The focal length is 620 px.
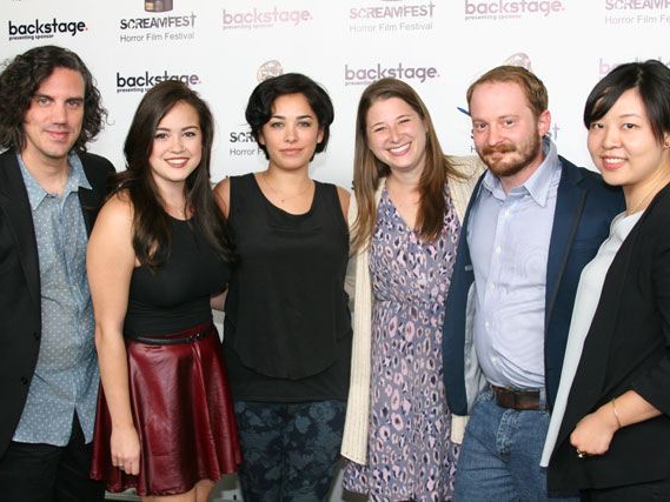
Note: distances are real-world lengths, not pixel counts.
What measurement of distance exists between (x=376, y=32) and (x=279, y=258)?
148 centimetres

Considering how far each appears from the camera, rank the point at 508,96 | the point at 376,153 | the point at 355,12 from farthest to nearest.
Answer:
the point at 355,12, the point at 376,153, the point at 508,96

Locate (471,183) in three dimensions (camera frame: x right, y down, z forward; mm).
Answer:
(478, -235, 2151)

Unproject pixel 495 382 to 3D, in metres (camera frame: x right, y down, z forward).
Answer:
(0.48, 0.40, 1.85)

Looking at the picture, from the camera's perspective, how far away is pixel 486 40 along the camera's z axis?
290 cm

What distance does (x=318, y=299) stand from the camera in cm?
208

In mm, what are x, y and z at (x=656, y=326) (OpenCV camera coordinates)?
(726, 170, 1385)

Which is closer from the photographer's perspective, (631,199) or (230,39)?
(631,199)

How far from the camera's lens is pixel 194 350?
1.94 metres

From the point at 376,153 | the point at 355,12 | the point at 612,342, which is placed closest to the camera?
the point at 612,342

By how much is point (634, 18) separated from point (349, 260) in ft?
5.75

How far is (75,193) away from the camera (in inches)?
79.2

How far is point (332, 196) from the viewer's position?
223cm

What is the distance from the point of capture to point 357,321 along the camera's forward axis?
83.9 inches

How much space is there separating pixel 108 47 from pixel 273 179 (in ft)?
5.46

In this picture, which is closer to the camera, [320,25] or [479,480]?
[479,480]

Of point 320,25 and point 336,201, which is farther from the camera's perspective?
point 320,25

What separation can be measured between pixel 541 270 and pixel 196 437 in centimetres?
117

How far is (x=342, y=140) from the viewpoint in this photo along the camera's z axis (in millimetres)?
3056

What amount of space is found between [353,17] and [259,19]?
0.47 meters

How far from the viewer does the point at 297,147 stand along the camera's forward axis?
2.11 metres

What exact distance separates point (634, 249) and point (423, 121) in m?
0.94

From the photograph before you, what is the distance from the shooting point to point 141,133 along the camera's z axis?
6.24 feet
